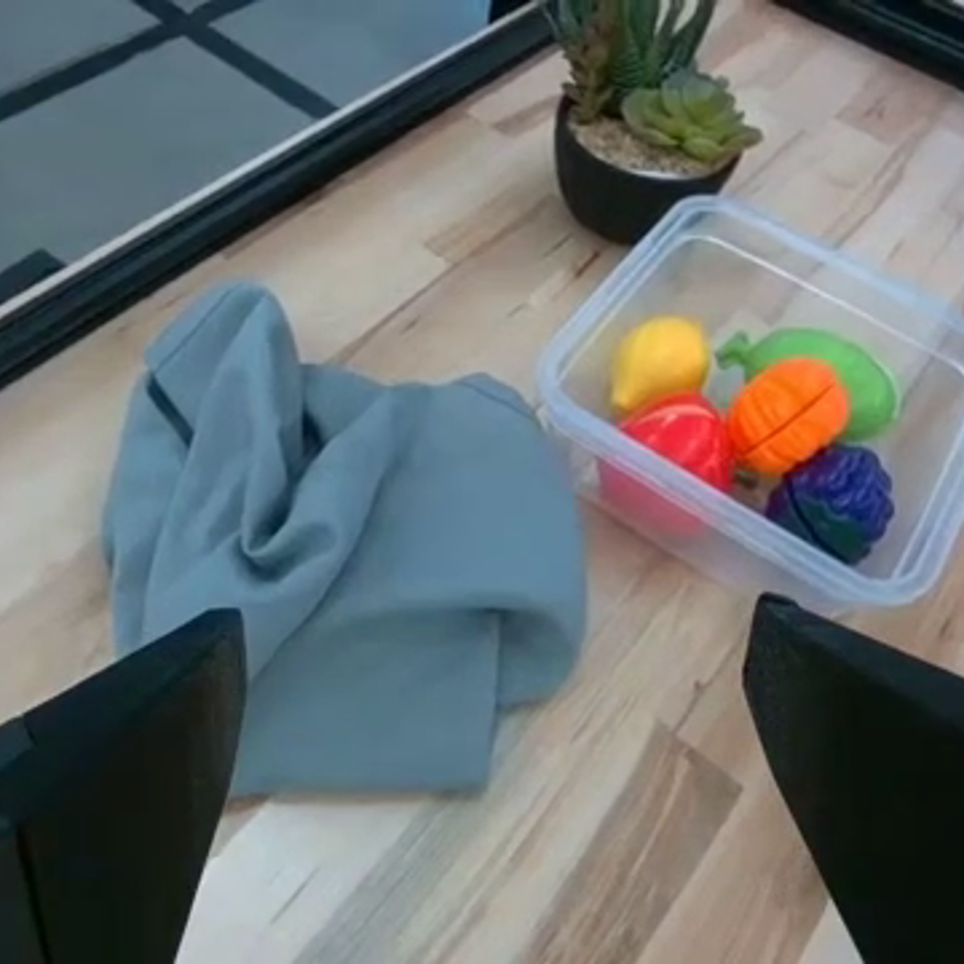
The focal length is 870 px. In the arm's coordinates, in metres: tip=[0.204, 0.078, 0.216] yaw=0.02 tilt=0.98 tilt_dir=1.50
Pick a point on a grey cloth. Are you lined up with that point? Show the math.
Grey cloth: pixel (344, 507)
Spot straight below the gripper: (353, 937)
Gap right in the picture ≈ -0.015 m
Gap up in the picture ≈ 0.124 m
Picture right, in the arm's axes = (cos(yaw), sin(yaw)) = (cos(0.02), sin(0.02)) = (1.000, 0.020)
Picture up, in the arm's axes = (-sin(yaw), cos(yaw)) = (-0.020, 1.000)
Move = gap right × picture right + gap up × picture up = -0.015 × (1.000, 0.020) + 0.124 × (-0.020, 1.000) = (-0.017, 0.124) m
Target = tip + move = (0.204, 0.078) + (-0.017, 0.124) = (0.187, 0.202) m
Distance to move = √((-0.017)² + 0.124²) = 0.125 m
Lined up (within 0.02 m)? 0.125 ≥ 0.02, so no
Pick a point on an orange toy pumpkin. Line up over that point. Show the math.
Orange toy pumpkin: pixel (791, 403)
Spot straight below the gripper: (353, 937)
Gap right in the picture ≈ 0.170 m
Gap up in the picture ≈ 0.194 m
Picture right, in the arm's axes = (cos(yaw), sin(yaw)) = (cos(0.02), sin(0.02)) = (1.000, 0.020)
Picture up, in the arm's axes = (-sin(yaw), cos(yaw)) = (-0.020, 1.000)
Move = gap right × picture right + gap up × picture up = 0.170 × (1.000, 0.020) + 0.194 × (-0.020, 1.000) = (0.166, 0.197) m
Target = tip + move = (0.204, 0.078) + (0.166, 0.197) = (0.370, 0.275) m
Distance to move = √(0.166² + 0.197²) = 0.258 m
Lined up already (within 0.02 m)? 0.258 ≥ 0.02, so no
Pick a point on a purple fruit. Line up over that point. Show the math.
Purple fruit: pixel (834, 507)
Spot straight below the gripper: (353, 937)
Gap right in the picture ≈ 0.185 m
Gap up in the picture ≈ 0.152 m
Picture right, in the arm's axes = (cos(yaw), sin(yaw)) = (cos(0.02), sin(0.02)) = (1.000, 0.020)
Picture up, in the arm's axes = (-sin(yaw), cos(yaw)) = (-0.020, 1.000)
Move = gap right × picture right + gap up × picture up = 0.185 × (1.000, 0.020) + 0.152 × (-0.020, 1.000) = (0.182, 0.156) m
Target = tip + move = (0.204, 0.078) + (0.182, 0.156) = (0.386, 0.234) m
Distance to move = √(0.182² + 0.156²) = 0.240 m
Lined up already (within 0.02 m)? 0.240 ≥ 0.02, so no
